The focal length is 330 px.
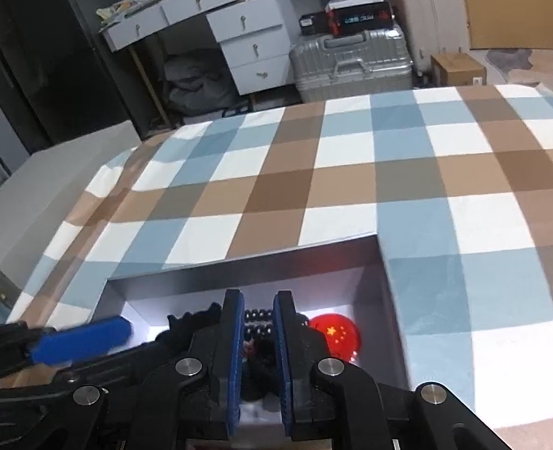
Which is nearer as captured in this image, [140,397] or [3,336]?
[140,397]

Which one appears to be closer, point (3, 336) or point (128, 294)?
point (3, 336)

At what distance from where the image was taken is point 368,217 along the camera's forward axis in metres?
0.272

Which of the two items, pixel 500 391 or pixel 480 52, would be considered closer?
pixel 500 391

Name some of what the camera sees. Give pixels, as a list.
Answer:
- coil hair tie (257, 319)
- red badge (335, 334)

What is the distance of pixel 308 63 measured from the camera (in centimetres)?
120.2

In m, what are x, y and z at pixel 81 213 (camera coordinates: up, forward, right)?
(0.014, 0.429, -0.284)

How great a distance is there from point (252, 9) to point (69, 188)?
1.262m

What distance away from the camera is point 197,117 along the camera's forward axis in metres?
1.787

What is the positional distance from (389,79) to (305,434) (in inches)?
52.02

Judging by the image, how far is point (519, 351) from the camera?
0.494ft

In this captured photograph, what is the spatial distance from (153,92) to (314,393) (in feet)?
6.706

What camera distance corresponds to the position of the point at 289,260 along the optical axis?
18.5 centimetres

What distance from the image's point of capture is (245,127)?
47.0 cm

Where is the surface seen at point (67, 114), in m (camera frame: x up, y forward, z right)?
(0.738, 1.851, -1.409)

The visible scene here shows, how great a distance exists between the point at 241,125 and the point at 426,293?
371mm

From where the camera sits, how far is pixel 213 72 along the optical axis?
1.711 m

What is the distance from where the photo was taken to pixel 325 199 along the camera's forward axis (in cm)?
30.4
